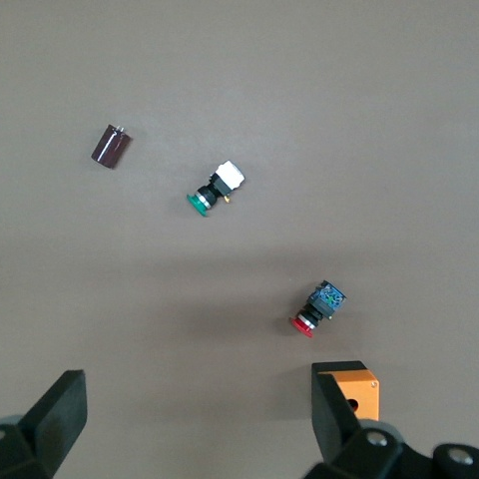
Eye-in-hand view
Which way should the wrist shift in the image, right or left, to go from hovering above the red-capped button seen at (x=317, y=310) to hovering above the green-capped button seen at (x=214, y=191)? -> left
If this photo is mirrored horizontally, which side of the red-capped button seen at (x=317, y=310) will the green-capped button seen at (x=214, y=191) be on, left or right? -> right
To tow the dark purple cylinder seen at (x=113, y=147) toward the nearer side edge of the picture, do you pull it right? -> no
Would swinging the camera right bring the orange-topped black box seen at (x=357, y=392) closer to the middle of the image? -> yes
